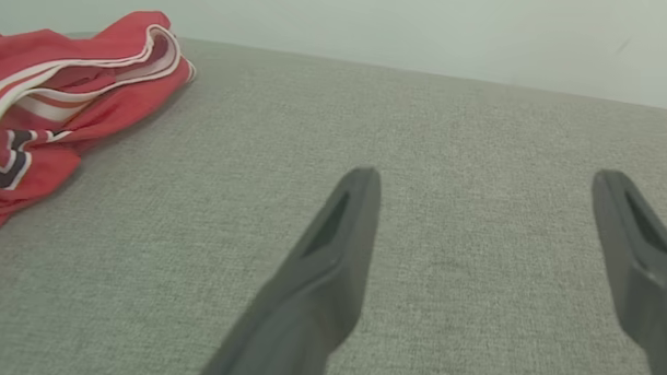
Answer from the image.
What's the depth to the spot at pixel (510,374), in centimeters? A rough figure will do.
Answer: 20 cm
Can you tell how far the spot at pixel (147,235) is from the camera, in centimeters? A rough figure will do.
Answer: 27 cm
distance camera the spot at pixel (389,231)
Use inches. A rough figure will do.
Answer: 10 in
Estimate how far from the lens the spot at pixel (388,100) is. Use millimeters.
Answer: 385 mm
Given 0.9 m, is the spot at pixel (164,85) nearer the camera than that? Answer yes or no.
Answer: yes
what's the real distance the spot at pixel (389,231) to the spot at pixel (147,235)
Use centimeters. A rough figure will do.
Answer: 11 cm
